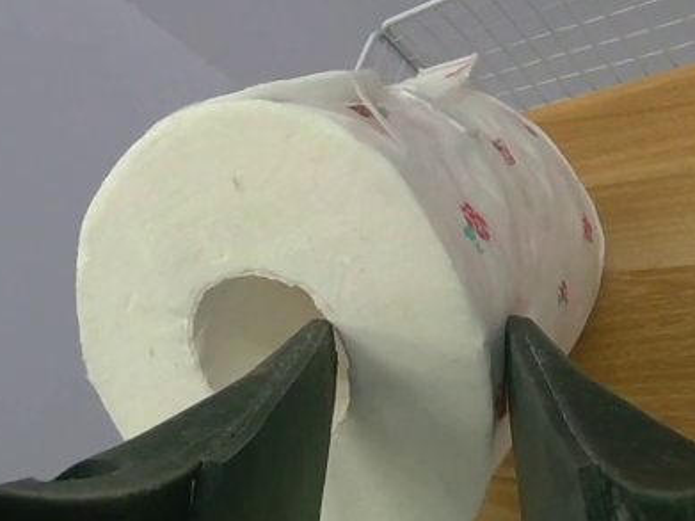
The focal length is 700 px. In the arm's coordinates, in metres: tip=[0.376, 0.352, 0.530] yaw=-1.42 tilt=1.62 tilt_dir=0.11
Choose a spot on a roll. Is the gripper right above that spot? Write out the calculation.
Roll: pixel (409, 214)
Where the gripper would land: (418, 336)
Gap right in the image ≈ 0.019 m
Gap up in the image ≈ 0.005 m
Image right, in the arm's axes = (cos(yaw), sin(yaw)) = (cos(-1.42), sin(-1.42)) = (0.150, -0.989)
Image up, in the arm's axes = (-sin(yaw), cos(yaw)) = (0.989, 0.150)
Move = gap right × image right + gap up × image up = 0.019 × (0.150, -0.989) + 0.005 × (0.989, 0.150) = (0.008, -0.018) m
Goal = tip + move = (0.376, 0.352) + (0.008, -0.018) = (0.384, 0.334) m
Length of the move = √(0.008² + (-0.018)²) = 0.01970 m
Lined up (within 0.02 m)? 0.01970 < 0.02, so yes
